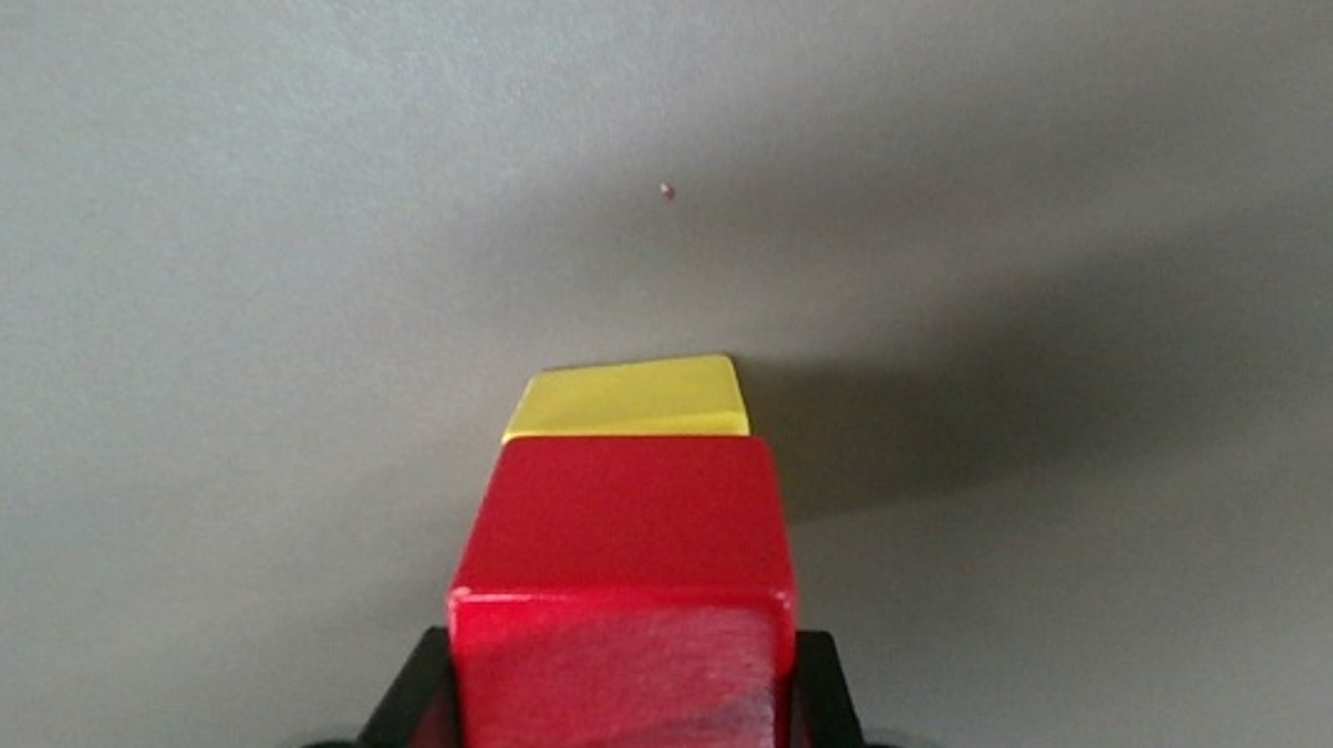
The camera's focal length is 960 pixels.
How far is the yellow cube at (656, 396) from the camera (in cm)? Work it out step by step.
True size ≈ 5.1 cm
Endpoints: (520, 401), (743, 394)
Size in pixels = √((743 - 520)² + (401 - 394)²) = 223 px
Depth = focal length · true size / size in pixels = 960 · 5.1 / 223 = 22.0 cm
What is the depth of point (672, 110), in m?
0.227
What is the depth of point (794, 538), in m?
0.252
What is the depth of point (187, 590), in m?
0.249
